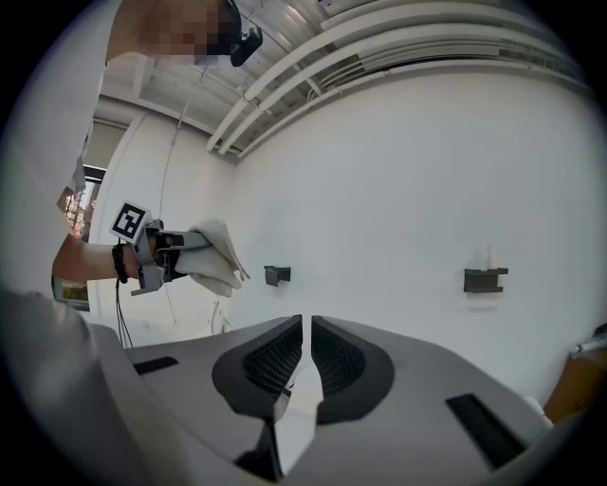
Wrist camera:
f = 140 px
- Need to know if point [401, 324] is further from the camera than point [314, 137].
- no
- Tell which is farther away: point [391, 289] or point [284, 179].
- point [284, 179]
- Taking 200 centimetres as the threshold, is point [333, 216] beyond it from the camera?
- no
- Find the depth of point [312, 141].
- 108.7 centimetres
